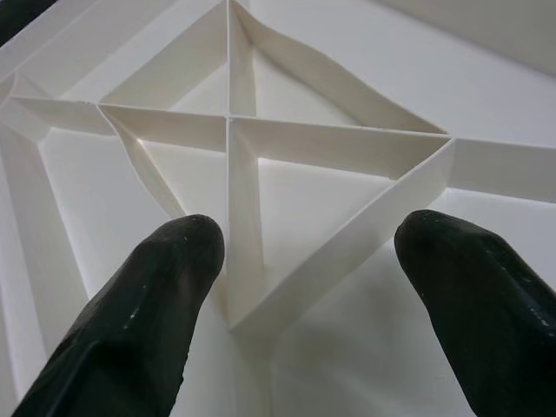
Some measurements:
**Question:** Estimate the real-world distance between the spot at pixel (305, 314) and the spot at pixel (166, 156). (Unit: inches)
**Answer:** 4.5 inches

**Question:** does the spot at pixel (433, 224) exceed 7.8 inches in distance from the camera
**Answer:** No

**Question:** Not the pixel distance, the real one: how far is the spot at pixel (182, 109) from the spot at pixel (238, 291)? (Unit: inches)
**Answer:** 4.8 inches

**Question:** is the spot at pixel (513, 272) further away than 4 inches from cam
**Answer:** No

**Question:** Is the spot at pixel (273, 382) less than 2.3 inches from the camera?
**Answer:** No

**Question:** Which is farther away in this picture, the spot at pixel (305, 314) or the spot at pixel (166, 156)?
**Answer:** The spot at pixel (166, 156)

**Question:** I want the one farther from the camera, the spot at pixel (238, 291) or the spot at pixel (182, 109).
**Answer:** The spot at pixel (182, 109)

